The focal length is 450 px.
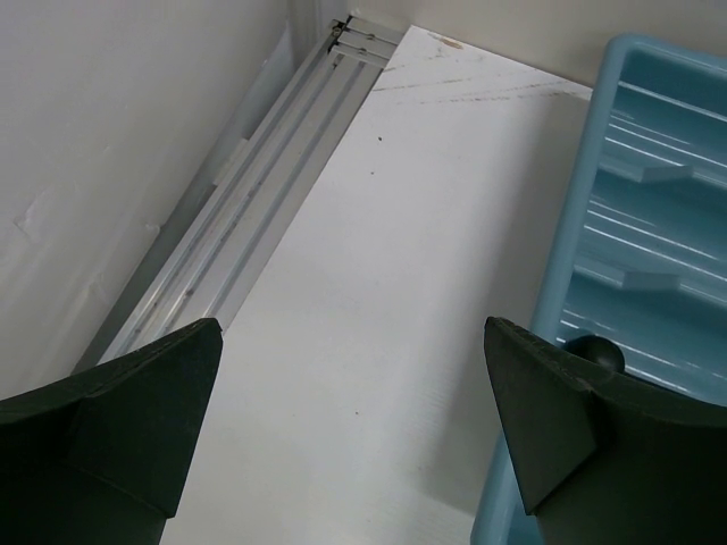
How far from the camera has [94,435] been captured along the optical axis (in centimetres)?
8.3

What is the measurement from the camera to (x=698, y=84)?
44.7 centimetres

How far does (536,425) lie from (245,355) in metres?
0.315

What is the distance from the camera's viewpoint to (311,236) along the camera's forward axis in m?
0.434

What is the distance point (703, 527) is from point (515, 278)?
0.384 metres

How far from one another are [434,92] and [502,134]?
0.311ft

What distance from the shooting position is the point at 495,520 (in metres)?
0.261

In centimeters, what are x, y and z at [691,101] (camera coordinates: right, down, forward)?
(34.0, -18.6, 46.1)

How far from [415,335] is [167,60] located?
1.113ft

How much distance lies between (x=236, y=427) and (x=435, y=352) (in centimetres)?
17.9

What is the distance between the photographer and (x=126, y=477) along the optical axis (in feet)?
0.305

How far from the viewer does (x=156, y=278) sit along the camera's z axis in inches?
17.15

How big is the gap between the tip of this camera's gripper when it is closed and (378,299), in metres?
0.263

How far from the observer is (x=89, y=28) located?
0.314 meters

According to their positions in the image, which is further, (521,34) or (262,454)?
(521,34)

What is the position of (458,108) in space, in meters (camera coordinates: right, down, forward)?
(0.106, -0.197, 0.513)

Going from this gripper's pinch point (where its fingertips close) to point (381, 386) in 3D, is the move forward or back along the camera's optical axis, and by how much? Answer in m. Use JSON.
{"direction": "forward", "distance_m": 0.230}

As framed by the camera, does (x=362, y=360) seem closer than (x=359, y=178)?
Yes

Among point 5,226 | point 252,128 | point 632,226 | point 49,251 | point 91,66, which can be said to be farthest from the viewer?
point 252,128

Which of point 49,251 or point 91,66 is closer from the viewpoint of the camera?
point 91,66

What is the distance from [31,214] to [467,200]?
0.378m

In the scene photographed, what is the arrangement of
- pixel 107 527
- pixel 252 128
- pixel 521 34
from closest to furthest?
pixel 107 527 < pixel 521 34 < pixel 252 128

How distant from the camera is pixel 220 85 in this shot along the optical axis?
506 millimetres

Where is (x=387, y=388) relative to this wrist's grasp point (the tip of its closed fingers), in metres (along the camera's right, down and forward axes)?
(0.024, 0.077, 0.229)

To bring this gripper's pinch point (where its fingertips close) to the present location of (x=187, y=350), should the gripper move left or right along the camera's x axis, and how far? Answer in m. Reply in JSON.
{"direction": "left", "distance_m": 0.045}

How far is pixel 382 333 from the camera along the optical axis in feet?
1.309

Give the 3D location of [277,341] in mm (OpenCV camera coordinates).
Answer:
(-78, 55, 391)
